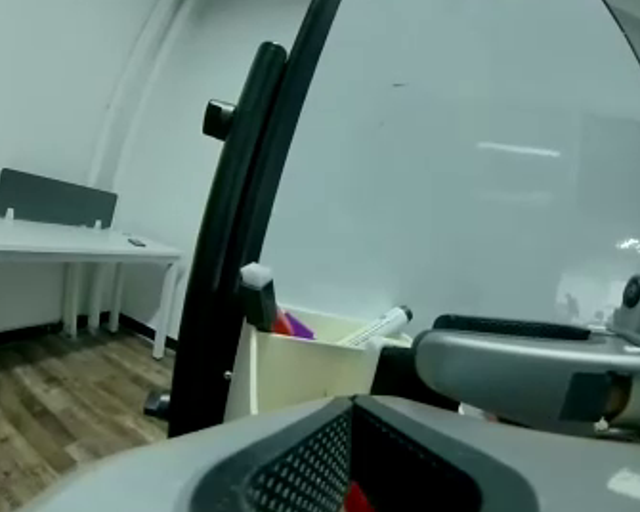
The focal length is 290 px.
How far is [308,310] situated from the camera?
20.3 cm

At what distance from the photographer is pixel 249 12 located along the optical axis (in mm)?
1728

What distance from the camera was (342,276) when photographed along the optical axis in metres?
0.21

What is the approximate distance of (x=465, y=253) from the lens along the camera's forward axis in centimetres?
24.1

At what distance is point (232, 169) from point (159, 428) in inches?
62.45

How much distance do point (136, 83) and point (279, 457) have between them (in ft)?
8.03

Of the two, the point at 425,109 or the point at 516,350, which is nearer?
the point at 516,350

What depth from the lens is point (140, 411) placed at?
1288 mm

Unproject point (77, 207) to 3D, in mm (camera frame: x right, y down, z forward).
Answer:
(-1492, -297, 1493)

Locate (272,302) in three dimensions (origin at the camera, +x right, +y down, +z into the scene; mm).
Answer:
(-24, 23, 141)

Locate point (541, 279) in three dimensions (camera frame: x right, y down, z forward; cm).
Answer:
(26.4, 2.9, 28.8)

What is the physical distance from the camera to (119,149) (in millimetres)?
1787

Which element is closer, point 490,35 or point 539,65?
point 490,35

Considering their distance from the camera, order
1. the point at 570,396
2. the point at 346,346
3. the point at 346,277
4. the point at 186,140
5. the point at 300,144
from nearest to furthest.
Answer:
the point at 570,396 < the point at 346,346 < the point at 300,144 < the point at 346,277 < the point at 186,140

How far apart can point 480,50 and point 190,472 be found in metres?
0.36

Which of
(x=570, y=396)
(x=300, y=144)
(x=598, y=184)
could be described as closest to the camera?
(x=570, y=396)

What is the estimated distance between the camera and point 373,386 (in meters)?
0.14

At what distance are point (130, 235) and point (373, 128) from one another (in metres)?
2.15

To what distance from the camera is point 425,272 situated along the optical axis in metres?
0.23

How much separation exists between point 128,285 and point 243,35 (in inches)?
79.43

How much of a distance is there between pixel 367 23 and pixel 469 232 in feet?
0.65

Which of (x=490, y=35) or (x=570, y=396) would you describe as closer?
(x=570, y=396)

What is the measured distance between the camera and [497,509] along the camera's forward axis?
0.131 ft
